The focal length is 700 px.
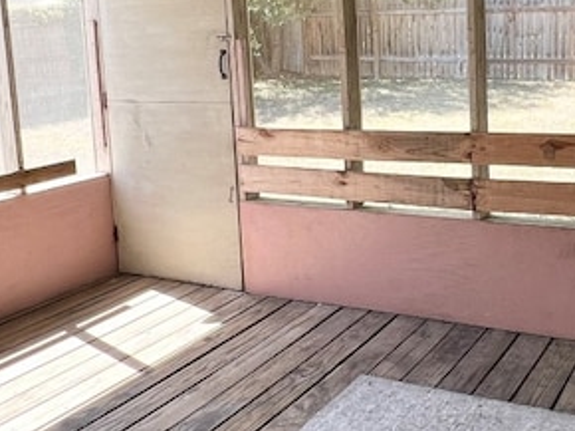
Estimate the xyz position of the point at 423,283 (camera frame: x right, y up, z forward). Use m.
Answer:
(0.73, -0.35, 3.73)

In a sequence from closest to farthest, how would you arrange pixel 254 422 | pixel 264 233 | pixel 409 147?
pixel 254 422
pixel 409 147
pixel 264 233

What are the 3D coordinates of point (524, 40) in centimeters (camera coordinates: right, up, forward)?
(116, 85, 322)

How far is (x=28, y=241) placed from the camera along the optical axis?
440 cm

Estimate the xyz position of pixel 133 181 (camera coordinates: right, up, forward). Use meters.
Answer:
(-0.97, 0.24, 4.76)

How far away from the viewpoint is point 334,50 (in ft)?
12.4

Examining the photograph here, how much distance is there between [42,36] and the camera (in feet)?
14.5

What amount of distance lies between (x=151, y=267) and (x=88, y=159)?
2.67 feet

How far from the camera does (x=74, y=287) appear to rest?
4701 millimetres

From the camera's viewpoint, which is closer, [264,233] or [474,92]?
[474,92]

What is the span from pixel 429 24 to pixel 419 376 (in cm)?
173

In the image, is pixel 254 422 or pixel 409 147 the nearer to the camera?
pixel 254 422

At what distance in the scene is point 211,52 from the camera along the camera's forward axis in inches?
165

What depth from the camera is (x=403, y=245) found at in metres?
3.76

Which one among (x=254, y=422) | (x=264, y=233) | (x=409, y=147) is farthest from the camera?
(x=264, y=233)

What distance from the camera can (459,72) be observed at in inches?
135

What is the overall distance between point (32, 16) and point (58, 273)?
155 centimetres

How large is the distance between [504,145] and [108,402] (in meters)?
2.12

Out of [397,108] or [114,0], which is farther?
[114,0]

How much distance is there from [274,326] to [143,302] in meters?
0.93

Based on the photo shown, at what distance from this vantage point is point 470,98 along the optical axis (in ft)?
11.1

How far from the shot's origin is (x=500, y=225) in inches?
134

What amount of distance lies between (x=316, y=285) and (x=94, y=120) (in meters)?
1.87
